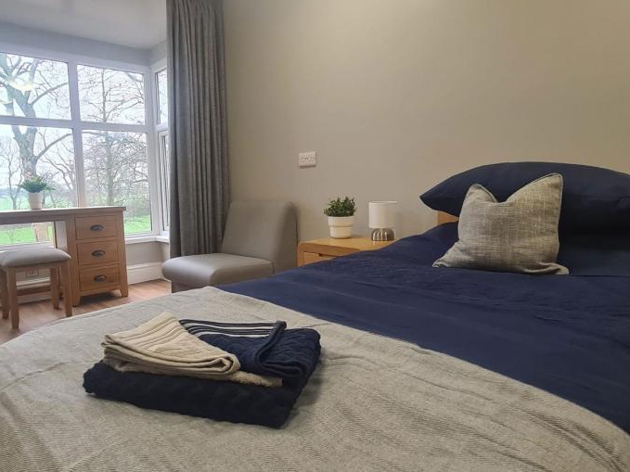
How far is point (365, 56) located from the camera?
279cm

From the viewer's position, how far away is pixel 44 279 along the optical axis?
4.00 meters

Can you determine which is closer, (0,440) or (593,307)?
(0,440)

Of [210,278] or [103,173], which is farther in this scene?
[103,173]

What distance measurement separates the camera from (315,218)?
10.7ft

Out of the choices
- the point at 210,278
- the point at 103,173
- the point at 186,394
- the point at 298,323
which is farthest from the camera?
the point at 103,173

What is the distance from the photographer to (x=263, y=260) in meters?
3.23

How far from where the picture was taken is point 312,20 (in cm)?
311

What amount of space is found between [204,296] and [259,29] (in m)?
2.86

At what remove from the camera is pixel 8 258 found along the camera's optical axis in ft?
9.99

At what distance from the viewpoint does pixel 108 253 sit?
152 inches

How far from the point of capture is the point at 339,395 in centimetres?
72

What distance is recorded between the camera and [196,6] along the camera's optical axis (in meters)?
3.61

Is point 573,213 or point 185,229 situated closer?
point 573,213

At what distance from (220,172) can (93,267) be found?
1.39 metres

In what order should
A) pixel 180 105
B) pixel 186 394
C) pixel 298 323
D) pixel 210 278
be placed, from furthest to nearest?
pixel 180 105
pixel 210 278
pixel 298 323
pixel 186 394

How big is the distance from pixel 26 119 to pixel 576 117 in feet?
14.3

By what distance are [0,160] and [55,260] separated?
4.62 ft

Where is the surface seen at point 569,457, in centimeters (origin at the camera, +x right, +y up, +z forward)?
(33, -29, 56)

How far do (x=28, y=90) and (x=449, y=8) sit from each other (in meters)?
3.76

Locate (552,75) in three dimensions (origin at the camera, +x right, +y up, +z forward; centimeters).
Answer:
(110, 74, 201)

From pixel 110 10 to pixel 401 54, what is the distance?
8.46 feet

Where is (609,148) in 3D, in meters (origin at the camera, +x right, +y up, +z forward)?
(1.27, 0.38, 1.88)
